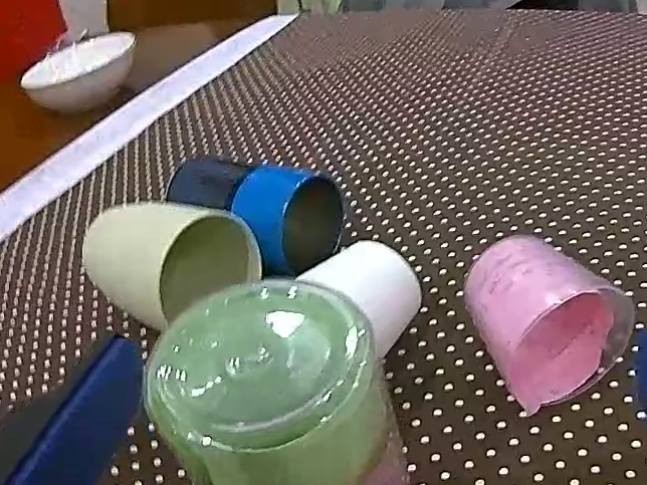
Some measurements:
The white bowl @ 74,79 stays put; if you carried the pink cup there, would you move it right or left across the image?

left

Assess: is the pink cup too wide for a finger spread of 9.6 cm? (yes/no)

no

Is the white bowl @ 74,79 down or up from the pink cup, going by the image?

up

